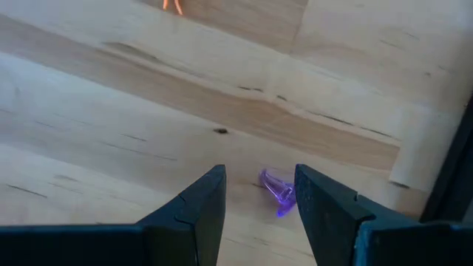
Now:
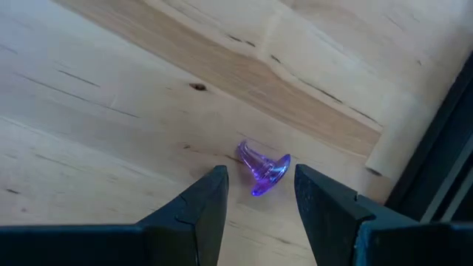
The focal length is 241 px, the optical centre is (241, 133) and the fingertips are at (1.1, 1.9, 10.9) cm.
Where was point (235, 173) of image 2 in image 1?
[260, 198]
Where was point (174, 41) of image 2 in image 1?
[197, 99]
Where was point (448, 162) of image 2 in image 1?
out of view
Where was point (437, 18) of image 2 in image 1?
[436, 31]
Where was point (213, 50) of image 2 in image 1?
[228, 100]
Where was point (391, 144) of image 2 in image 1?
[413, 156]
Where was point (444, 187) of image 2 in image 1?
out of view
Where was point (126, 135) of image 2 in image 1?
[168, 174]
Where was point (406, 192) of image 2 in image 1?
[440, 203]
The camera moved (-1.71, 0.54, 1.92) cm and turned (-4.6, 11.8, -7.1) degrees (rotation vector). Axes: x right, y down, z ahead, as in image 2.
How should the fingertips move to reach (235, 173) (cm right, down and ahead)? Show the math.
Same point in image 1: (260, 198)
Lens distortion: small
Corrected for the turn = (260, 198) rotated by (4.6, -11.8, 7.1) degrees = (203, 177)
Disparity in x = 203 - 235 = -32 px
Pixels from centre = 203 - 241 = -38 px
Depth = (focal length × move right - pixels from centre × move ahead) / disparity = (241 × (-1.71) - (-38) × 1.92) / (-32) = (-412.11 - (-72.96)) / (-32) = -339.15 / (-32) = 10.6 cm
Right of the camera = (x - centre x) × depth / focal length = (235 - 241) × 10.6 / 241 = -0.3 cm
Down from the camera = (y - centre y) × depth / focal length = (173 - 133) × 10.6 / 241 = 1.8 cm
From the fingertips = (right, down, depth) - fingertips = (-0.3, 1.8, 10.6) - (1.1, 1.9, 10.9) = (-1.4, -0.1, -0.3) cm
Would the fingertips close on that exact spot? yes
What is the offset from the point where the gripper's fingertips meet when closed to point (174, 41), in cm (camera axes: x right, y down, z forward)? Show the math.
Same point in image 1: (197, 99)
Lens distortion: small
Corrected for the turn = (197, 99) rotated by (4.6, -11.8, 7.1) degrees = (148, 67)
Disparity in x = 148 - 174 = -26 px
Pixels from centre = 148 - 241 = -93 px
Depth = (focal length × move right - pixels from centre × move ahead) / disparity = (241 × (-1.71) - (-93) × 1.92) / (-26) = (-412.11 - (-178.56)) / (-26) = -233.55 / (-26) = 9.0 cm
Right of the camera = (x - centre x) × depth / focal length = (174 - 241) × 9.0 / 241 = -2.5 cm
Down from the camera = (y - centre y) × depth / focal length = (41 - 133) × 9.0 / 241 = -3.4 cm
From the fingertips = (right, down, depth) - fingertips = (-2.5, -3.4, 9.0) - (1.1, 1.9, 10.9) = (-3.6, -5.3, -1.9) cm
Would the fingertips close on that exact spot? no
